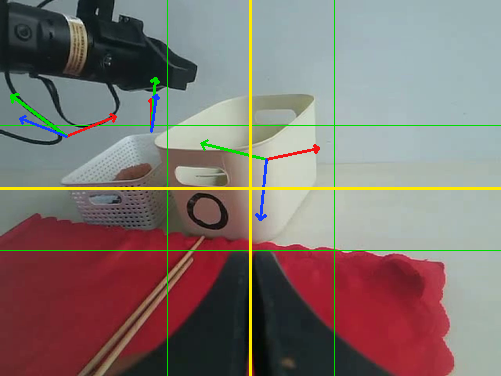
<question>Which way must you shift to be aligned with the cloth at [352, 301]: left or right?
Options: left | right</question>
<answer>right</answer>
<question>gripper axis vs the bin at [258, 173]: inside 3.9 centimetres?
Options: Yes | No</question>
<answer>No</answer>
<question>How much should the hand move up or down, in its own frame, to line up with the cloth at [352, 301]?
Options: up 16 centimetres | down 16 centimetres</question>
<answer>down 16 centimetres</answer>
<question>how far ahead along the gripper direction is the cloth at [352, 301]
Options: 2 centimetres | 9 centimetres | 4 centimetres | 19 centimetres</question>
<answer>19 centimetres</answer>
